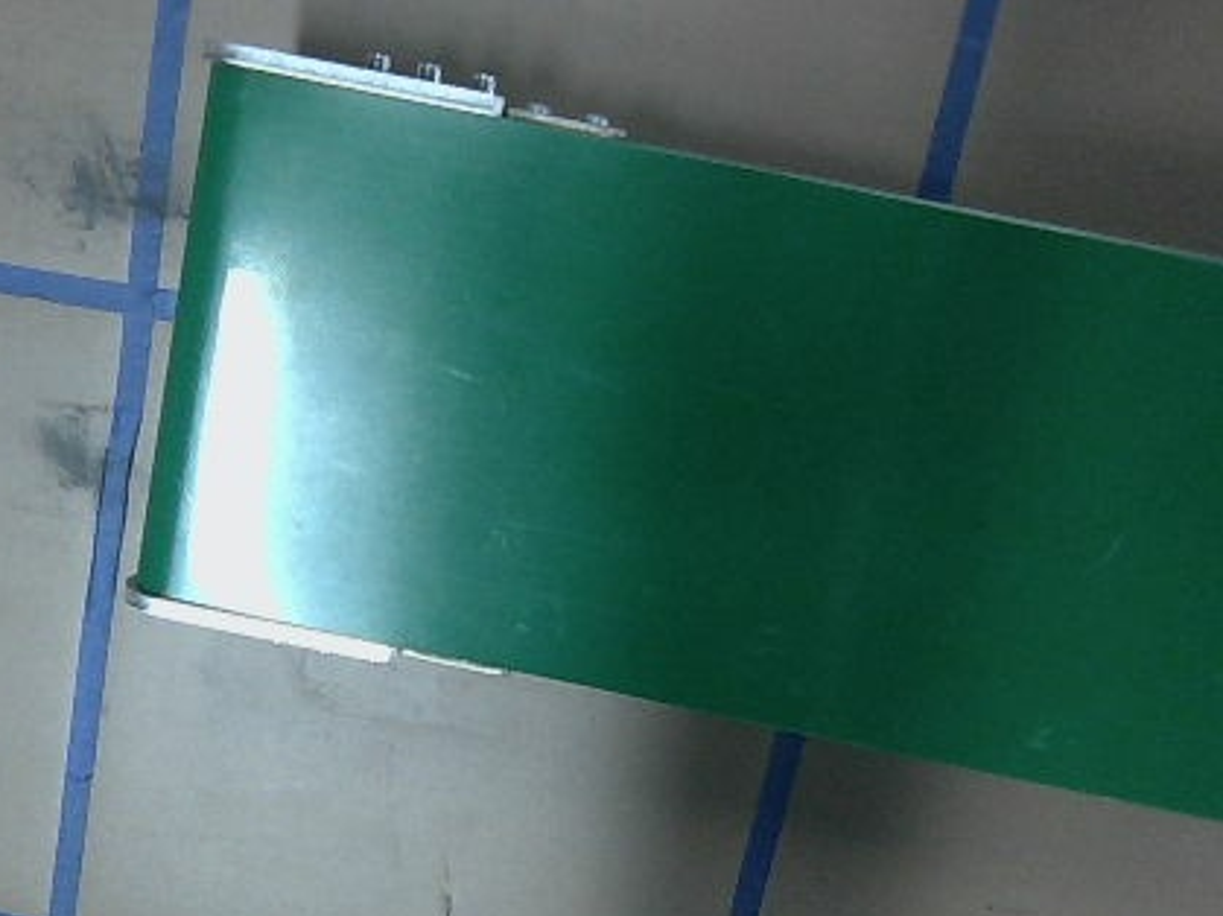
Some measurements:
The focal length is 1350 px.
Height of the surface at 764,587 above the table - 0.07 m.
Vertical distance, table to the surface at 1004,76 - 0.00 m.
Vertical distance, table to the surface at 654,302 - 0.07 m.
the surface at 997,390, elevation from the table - 0.07 m.
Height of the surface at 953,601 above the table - 0.07 m.
